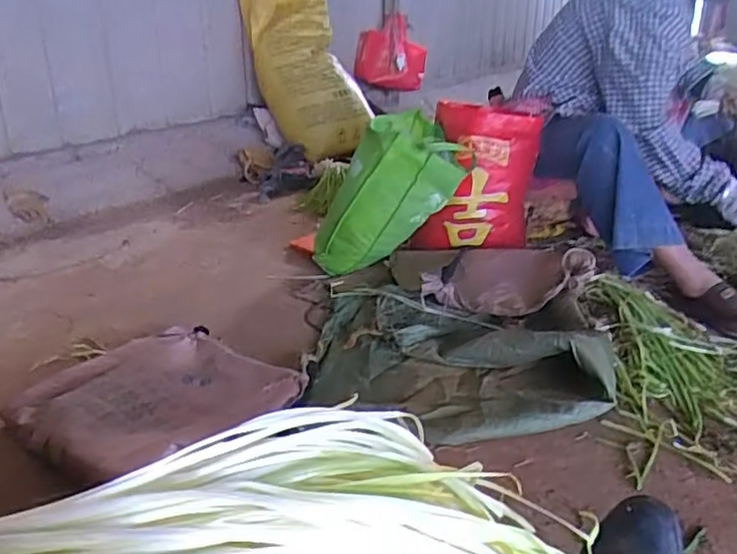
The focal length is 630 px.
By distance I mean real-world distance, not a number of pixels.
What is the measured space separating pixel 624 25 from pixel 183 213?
1.29 m

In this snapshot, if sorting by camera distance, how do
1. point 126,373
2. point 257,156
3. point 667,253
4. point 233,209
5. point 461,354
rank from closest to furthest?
point 126,373 → point 461,354 → point 667,253 → point 233,209 → point 257,156

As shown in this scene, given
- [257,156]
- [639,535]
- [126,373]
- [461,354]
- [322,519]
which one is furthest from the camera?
[257,156]

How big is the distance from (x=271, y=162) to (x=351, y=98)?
37.9 centimetres

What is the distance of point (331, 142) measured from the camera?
2.34 meters

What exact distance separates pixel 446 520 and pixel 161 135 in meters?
2.26

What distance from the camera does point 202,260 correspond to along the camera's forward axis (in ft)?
5.15

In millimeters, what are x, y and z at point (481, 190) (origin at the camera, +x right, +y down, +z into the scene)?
(252, -192, 1404)

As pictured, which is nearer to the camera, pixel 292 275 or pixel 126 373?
pixel 126 373

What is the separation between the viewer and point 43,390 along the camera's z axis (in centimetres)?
100.8

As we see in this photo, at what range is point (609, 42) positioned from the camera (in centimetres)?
137.2

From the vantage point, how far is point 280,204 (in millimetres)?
1980

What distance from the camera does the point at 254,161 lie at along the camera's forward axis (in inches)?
90.37

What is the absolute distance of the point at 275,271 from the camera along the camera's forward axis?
4.924 ft

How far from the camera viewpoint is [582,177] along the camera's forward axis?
4.500 feet

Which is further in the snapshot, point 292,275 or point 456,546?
point 292,275

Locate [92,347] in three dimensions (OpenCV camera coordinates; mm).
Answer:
(-522, 133, 1189)

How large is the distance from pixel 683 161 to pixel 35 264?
1.54m

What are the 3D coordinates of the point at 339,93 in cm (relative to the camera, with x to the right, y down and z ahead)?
(-10.7, -66.8, 228.7)

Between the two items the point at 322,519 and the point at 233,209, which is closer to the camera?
the point at 322,519

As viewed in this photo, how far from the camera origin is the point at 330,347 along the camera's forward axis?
1.18m

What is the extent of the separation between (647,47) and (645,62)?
0.03 m

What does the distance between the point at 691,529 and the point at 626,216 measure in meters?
0.65
